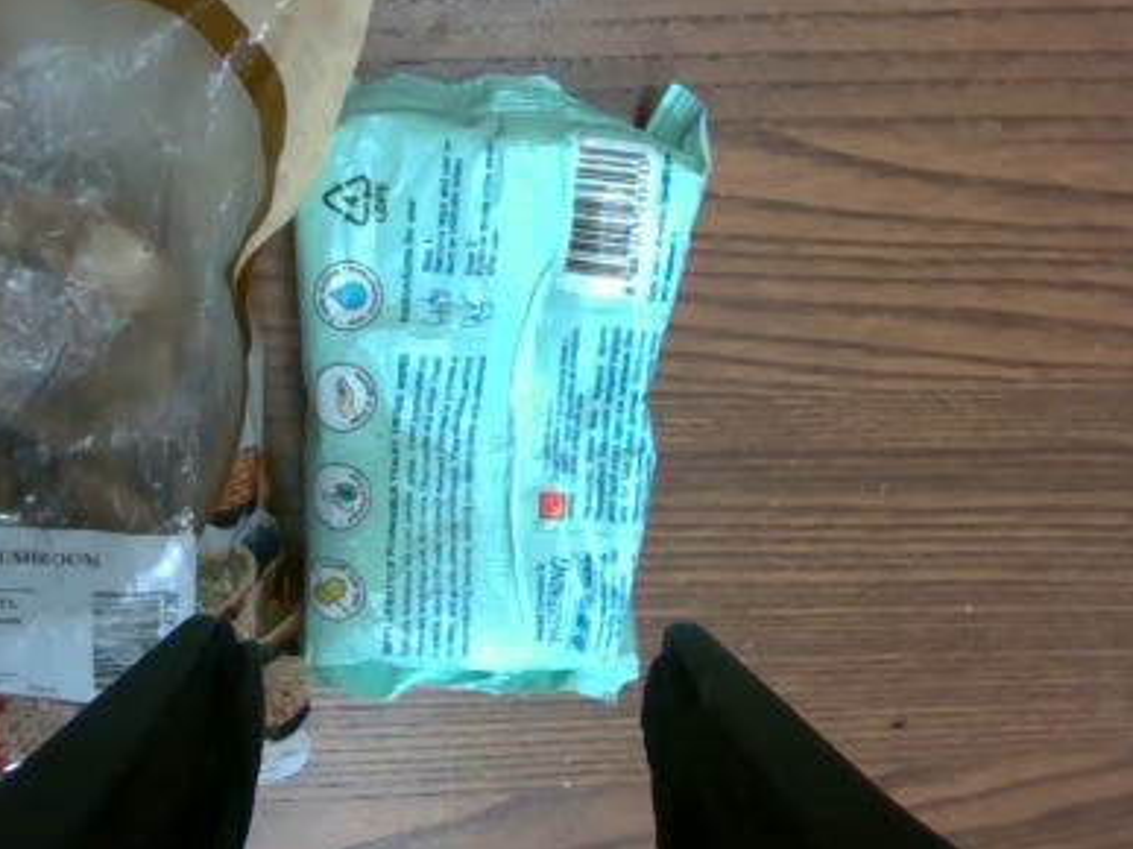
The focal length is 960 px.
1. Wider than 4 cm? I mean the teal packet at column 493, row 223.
yes
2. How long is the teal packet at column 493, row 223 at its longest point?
12.4 cm
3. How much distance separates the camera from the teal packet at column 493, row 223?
17.5 cm
